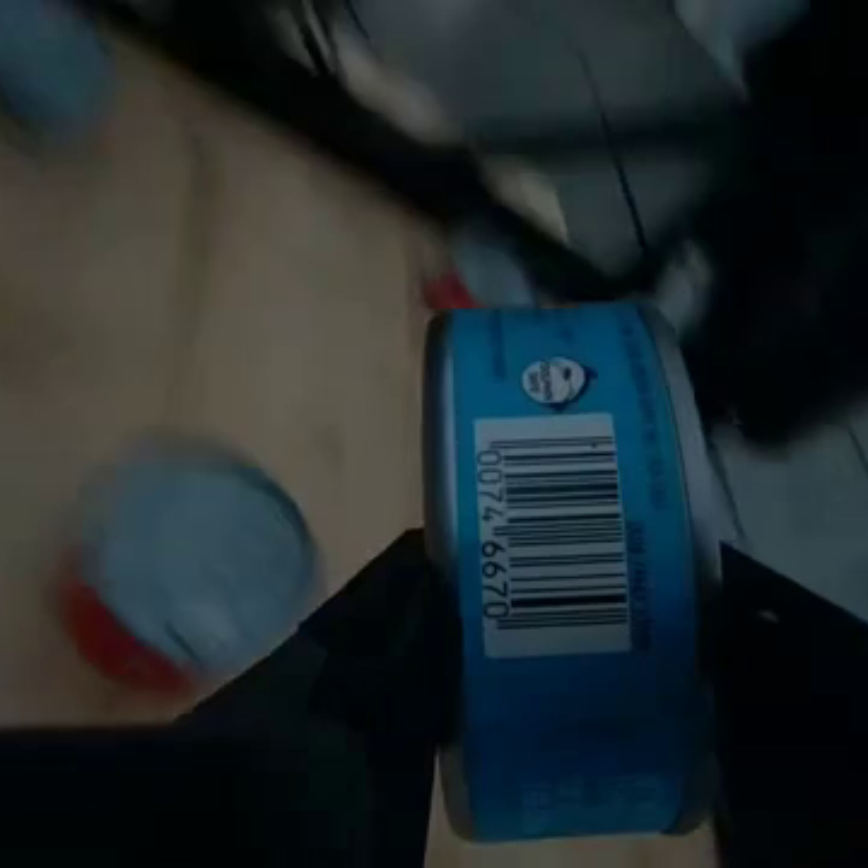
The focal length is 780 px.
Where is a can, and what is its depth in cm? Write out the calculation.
Pixel: (575, 546)
Edge pixels: (446, 577), (716, 563)
Apparent size = √((716 − 446)² + (577 − 563)²) = 270 px
Actual size ≈ 3.1 cm
Depth = focal length × actual size ÷ apparent size = 780 × 3.1 ÷ 270 = 9.0 cm
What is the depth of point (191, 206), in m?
0.416
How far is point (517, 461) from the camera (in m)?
0.092
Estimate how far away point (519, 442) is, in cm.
9.3
